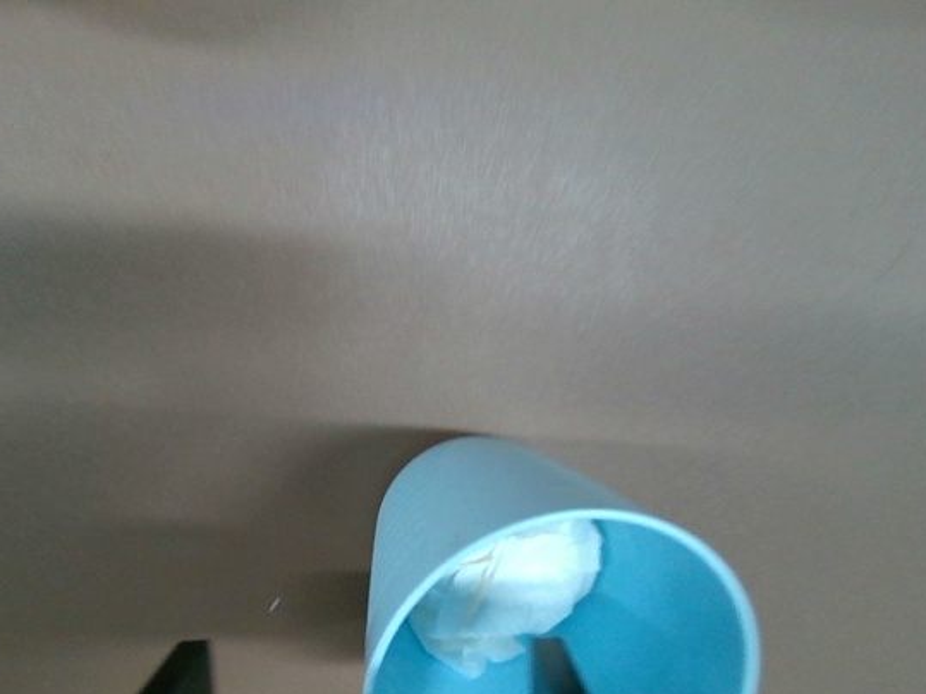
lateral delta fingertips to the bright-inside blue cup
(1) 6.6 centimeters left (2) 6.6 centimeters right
(2) 6.6 centimeters right
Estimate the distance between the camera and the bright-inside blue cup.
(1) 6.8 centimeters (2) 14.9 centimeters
(2) 14.9 centimeters
